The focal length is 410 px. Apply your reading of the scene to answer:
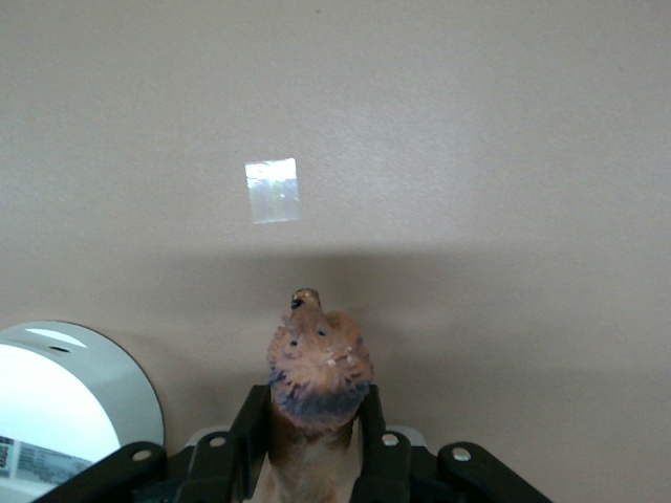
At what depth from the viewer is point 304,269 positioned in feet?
0.663

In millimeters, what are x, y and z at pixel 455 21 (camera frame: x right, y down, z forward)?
(55, -110, 189)

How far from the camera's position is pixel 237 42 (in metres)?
0.193

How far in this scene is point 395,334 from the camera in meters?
0.204

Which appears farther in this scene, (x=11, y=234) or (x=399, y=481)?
(x=11, y=234)

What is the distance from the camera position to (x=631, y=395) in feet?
0.665

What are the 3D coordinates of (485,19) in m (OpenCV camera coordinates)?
(0.069, -0.111, 0.189)

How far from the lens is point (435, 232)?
7.81 inches

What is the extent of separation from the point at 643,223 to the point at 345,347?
16.7cm

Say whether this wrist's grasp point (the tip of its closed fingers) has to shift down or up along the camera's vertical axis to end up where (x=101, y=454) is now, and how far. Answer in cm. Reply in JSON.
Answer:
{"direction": "down", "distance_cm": 2.5}

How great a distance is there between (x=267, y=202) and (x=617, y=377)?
0.640 feet

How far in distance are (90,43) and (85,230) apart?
0.090 meters

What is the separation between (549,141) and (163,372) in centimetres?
22.4

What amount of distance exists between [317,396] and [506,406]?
0.130 m

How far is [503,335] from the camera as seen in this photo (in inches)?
7.95

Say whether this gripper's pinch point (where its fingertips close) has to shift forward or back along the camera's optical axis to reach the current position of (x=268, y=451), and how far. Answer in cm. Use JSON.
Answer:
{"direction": "back", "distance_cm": 2.1}

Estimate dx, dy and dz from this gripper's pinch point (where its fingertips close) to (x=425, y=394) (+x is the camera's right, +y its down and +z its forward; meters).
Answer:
(0.054, 0.008, 0.042)

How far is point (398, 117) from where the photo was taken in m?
0.194

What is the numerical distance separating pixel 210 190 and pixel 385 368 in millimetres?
125

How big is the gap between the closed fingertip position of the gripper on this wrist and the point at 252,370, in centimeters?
5.5

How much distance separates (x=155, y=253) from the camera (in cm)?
20.3

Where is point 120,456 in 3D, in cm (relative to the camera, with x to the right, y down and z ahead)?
(-5.8, 5.3, 10.7)

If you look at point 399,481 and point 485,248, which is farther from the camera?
point 485,248

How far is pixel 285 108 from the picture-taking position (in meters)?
0.195

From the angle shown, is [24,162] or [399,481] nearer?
[399,481]
